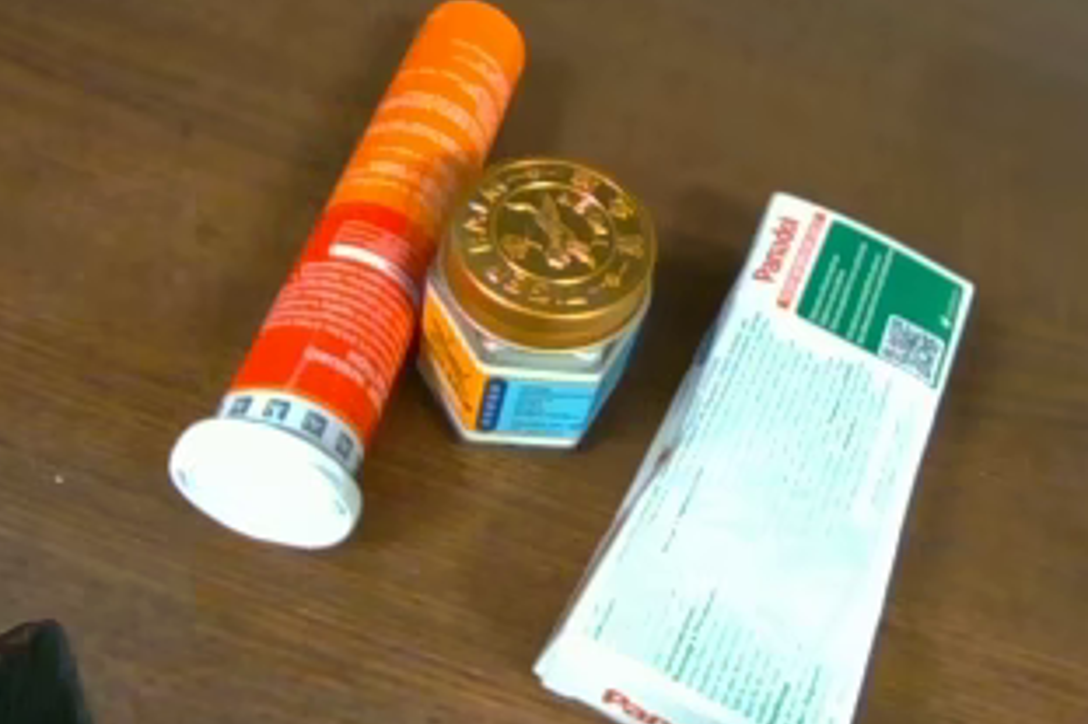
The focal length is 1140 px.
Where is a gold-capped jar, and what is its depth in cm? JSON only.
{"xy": [540, 288], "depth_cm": 20.4}
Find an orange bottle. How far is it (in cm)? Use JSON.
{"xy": [267, 456], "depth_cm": 19.7}
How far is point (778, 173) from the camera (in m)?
0.31
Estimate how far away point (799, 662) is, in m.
0.20
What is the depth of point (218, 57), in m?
0.29
